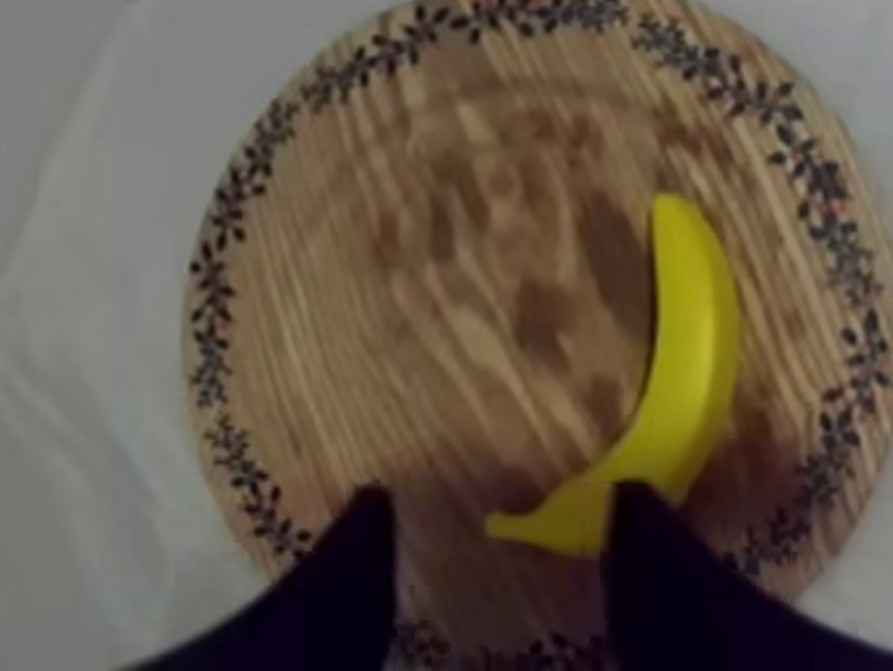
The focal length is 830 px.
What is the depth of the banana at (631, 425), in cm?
34.5
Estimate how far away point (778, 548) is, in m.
0.31
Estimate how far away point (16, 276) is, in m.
0.44
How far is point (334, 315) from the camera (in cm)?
38.5
